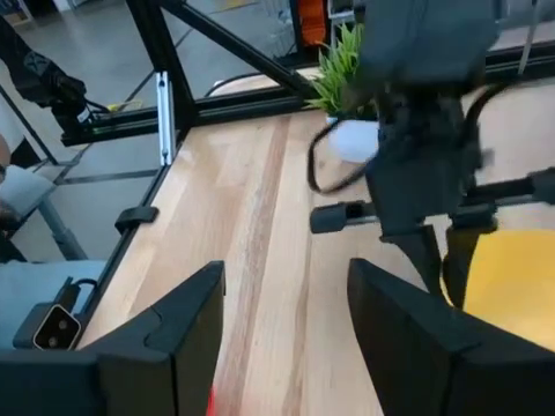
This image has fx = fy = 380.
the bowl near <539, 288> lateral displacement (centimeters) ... 21.3 right
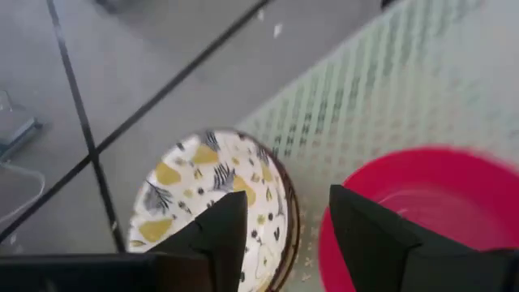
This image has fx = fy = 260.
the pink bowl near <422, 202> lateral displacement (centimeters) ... 9.6 right
